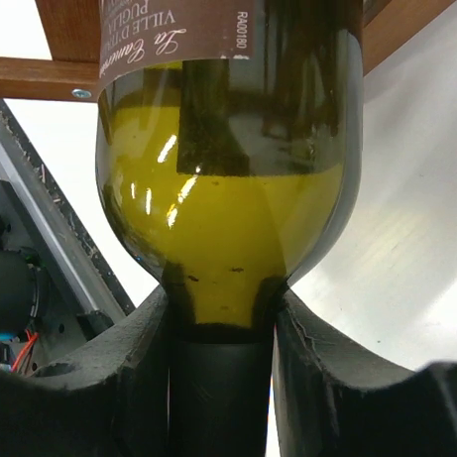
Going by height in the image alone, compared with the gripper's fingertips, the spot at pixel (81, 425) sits lower.
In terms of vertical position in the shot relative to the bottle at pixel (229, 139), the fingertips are further down.
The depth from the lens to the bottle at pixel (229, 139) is 0.095 m.
